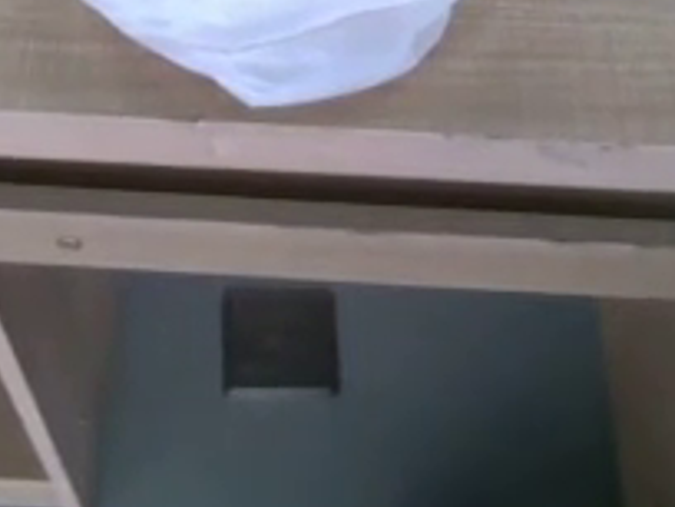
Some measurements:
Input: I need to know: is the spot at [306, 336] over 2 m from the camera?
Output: no
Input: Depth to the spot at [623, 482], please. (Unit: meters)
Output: roughly 1.077 m
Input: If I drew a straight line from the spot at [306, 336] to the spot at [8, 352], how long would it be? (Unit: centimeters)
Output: roughly 50.3 cm
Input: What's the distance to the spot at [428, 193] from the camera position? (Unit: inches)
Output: roughly 18.3 in
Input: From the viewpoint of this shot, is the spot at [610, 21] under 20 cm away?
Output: no
